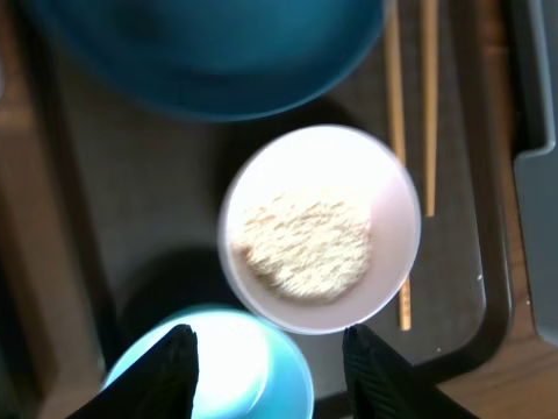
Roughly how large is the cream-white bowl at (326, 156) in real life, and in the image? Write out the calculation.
True size ≈ 11.9 cm
Opposite edges: (319, 126), (319, 333)
Apparent size = 333 - 126 = 207 px
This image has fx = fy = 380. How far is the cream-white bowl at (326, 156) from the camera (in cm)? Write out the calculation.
Depth = focal length * true size / apparent size = 380 * 11.9 / 207 = 21.8 cm
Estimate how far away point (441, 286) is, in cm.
29.0
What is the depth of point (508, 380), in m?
0.315
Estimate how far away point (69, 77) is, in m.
0.221
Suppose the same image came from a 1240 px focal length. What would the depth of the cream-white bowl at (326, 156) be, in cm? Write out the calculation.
Depth = focal length * true size / apparent size = 1240 * 11.9 / 207 = 71.3 cm
